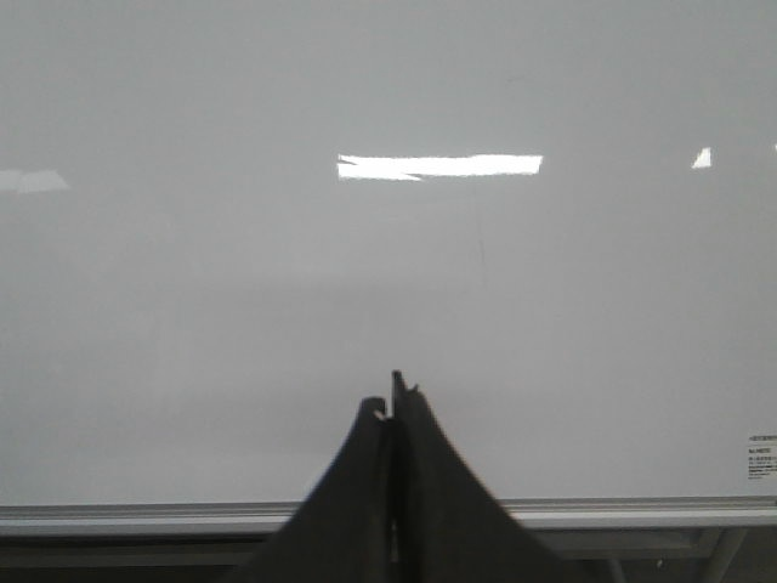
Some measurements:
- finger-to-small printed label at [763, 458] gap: 339 millimetres
